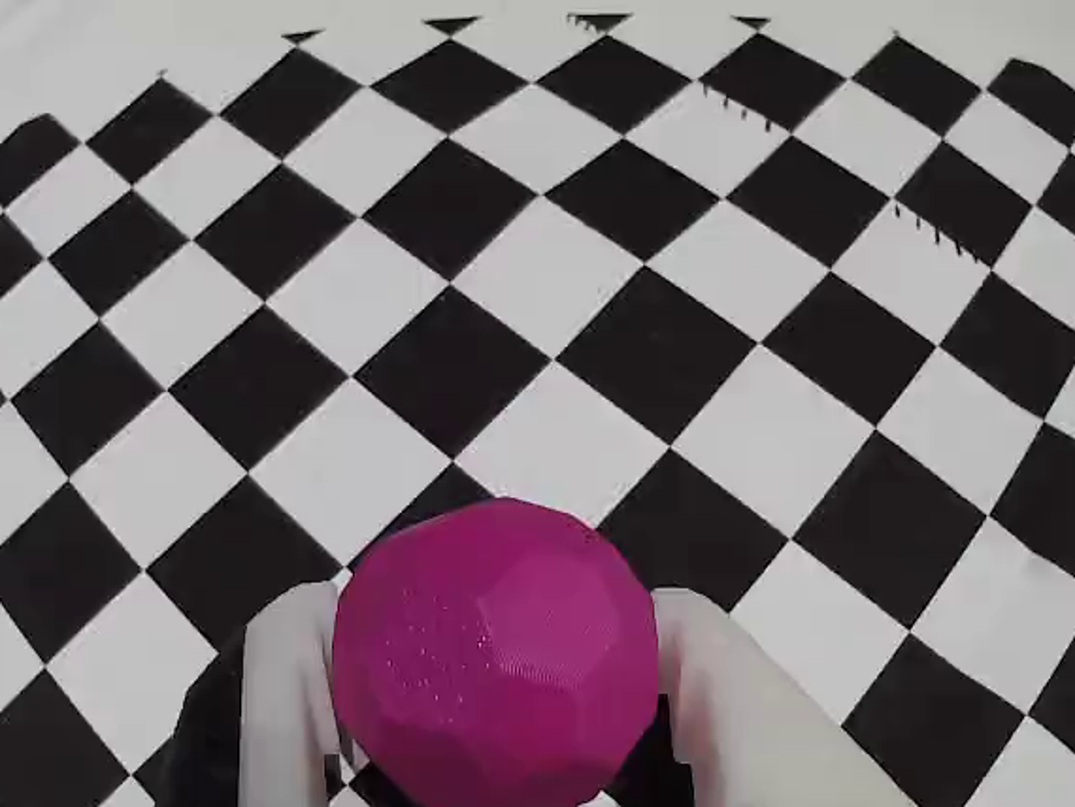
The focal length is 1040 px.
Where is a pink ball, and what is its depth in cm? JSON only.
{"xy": [496, 632], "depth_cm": 9.8}
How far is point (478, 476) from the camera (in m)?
0.135
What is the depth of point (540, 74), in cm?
16.9
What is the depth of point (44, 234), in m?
0.158
